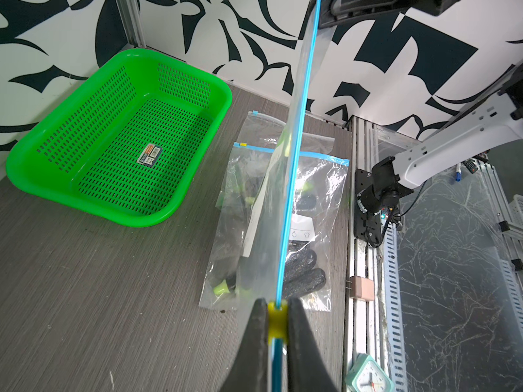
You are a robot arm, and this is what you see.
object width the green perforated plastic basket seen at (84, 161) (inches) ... 10
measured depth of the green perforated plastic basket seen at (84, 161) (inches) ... 17
